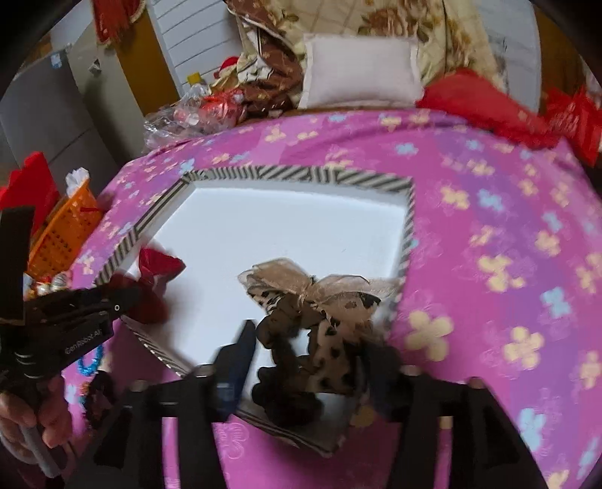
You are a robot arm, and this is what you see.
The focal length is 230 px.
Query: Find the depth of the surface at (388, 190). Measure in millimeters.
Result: The depth is 214 millimeters.
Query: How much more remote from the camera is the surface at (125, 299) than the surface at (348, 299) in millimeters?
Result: Close to 38 millimeters.
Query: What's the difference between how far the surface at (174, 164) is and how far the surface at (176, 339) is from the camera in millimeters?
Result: Close to 309 millimeters.
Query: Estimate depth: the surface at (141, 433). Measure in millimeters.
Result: 42 millimeters from the camera.
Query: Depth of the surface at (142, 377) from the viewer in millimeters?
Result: I'd estimate 164 millimeters.
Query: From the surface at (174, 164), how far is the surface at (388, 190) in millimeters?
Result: I get 539 millimeters.
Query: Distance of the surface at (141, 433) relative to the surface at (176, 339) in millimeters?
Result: It comes to 159 millimeters.
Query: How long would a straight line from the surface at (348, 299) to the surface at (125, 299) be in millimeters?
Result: Estimated: 186 millimeters.
